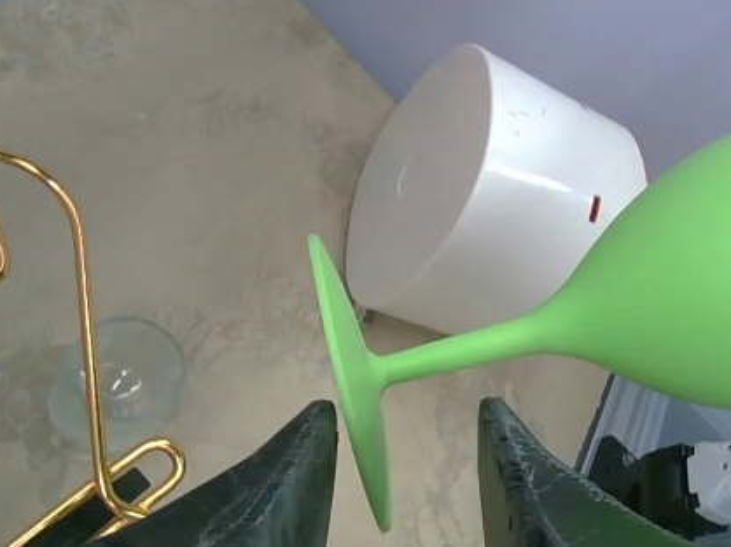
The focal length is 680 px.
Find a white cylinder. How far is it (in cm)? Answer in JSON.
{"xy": [492, 182], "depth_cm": 49.1}
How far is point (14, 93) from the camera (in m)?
0.55
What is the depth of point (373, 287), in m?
0.58
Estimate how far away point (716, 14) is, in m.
0.66
